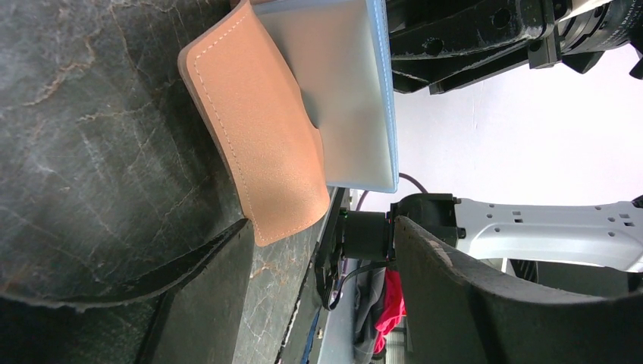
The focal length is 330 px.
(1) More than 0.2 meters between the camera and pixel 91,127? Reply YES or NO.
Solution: NO
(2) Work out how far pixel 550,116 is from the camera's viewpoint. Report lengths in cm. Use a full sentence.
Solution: The camera is separated from pixel 550,116 by 60.2 centimeters.
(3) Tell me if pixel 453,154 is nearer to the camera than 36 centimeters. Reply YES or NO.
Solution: NO
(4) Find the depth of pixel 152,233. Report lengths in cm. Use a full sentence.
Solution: In this image, the depth of pixel 152,233 is roughly 10.6 centimeters.
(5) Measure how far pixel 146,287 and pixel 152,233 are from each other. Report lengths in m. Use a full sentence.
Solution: A string stretched from pixel 146,287 to pixel 152,233 would measure 0.036 meters.
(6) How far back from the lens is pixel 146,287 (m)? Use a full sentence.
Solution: Pixel 146,287 lies at roughly 0.074 meters from the camera.
